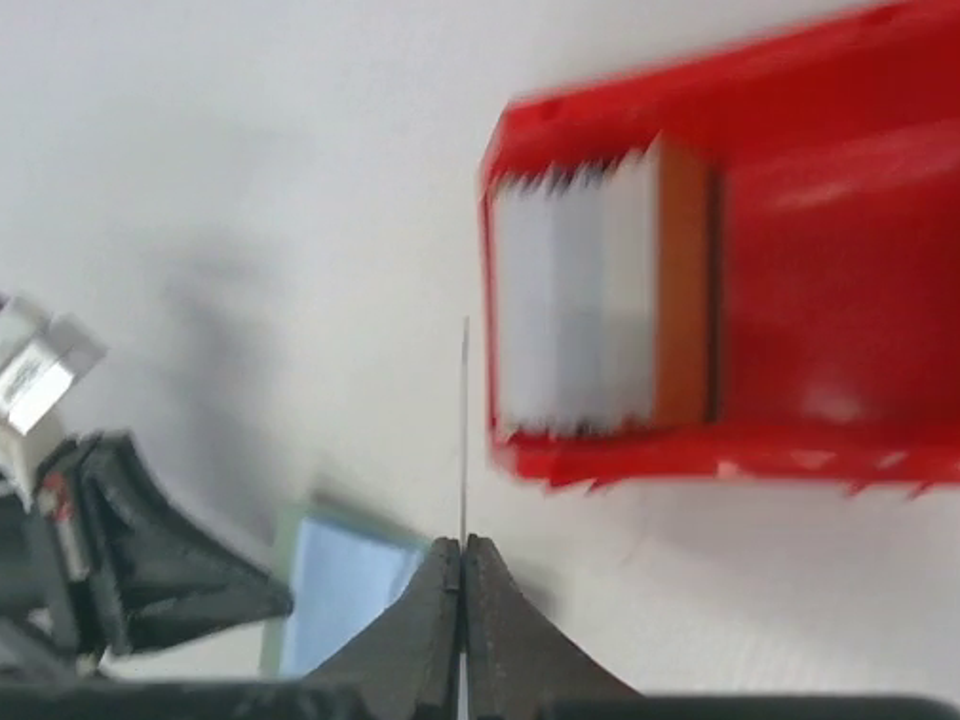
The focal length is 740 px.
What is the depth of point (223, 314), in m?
0.432
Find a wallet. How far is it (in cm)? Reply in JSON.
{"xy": [337, 568], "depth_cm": 38.4}
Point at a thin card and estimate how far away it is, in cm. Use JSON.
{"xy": [466, 422], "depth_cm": 35.6}
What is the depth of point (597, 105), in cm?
22.2
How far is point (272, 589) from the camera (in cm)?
37.9
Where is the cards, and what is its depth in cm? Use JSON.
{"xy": [592, 312], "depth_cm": 25.0}
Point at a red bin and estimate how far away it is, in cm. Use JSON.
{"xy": [755, 462], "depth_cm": 20.4}
